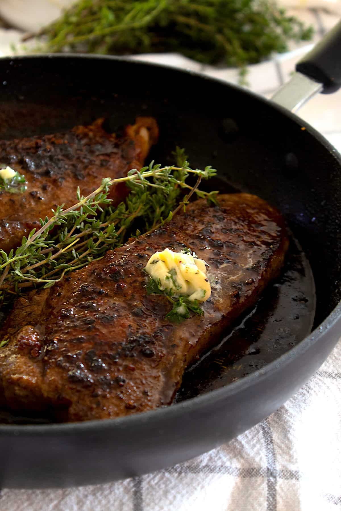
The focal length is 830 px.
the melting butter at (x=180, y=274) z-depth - 37.2 centimetres
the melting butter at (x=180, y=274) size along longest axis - 3.1 centimetres
